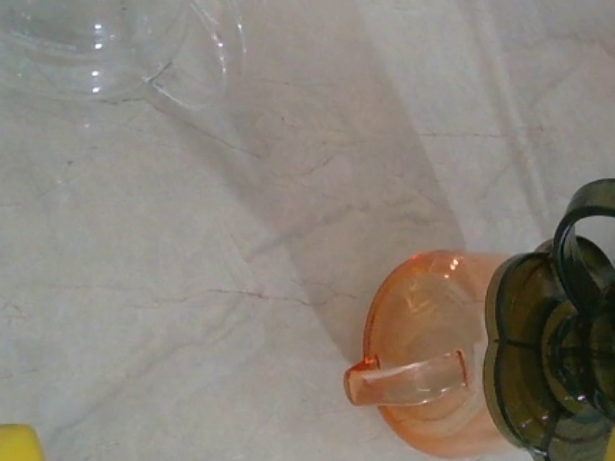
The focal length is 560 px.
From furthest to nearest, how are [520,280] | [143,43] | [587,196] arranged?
1. [143,43]
2. [520,280]
3. [587,196]

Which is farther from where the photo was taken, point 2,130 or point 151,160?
point 151,160

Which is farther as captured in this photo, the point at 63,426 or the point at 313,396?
the point at 313,396

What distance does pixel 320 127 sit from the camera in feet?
0.968

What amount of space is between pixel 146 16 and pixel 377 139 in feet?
0.435

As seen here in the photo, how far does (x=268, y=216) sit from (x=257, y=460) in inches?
4.36

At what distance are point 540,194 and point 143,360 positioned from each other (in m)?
0.267

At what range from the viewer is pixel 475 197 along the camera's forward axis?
335mm

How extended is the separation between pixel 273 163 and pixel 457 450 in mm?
169

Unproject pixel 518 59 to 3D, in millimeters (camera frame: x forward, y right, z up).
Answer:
(381, 145, 117)

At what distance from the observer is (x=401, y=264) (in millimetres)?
287

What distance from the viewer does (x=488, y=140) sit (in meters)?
0.351

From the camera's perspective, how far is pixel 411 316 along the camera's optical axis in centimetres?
28.6

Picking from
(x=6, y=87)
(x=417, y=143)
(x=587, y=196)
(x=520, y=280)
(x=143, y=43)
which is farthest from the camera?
(x=417, y=143)

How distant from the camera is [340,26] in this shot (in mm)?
316

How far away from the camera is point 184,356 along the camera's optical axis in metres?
0.238

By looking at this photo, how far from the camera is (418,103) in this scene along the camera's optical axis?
33.0 centimetres

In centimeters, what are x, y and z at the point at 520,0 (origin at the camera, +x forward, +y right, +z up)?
(39.6, 15.1, 16.3)

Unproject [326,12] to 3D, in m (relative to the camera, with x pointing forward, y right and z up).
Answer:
(0.313, 0.010, 0.121)

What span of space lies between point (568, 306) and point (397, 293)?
0.089m

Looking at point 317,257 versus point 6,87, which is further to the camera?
point 317,257

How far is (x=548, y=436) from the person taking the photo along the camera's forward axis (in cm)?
19.6

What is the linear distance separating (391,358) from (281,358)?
0.055 meters
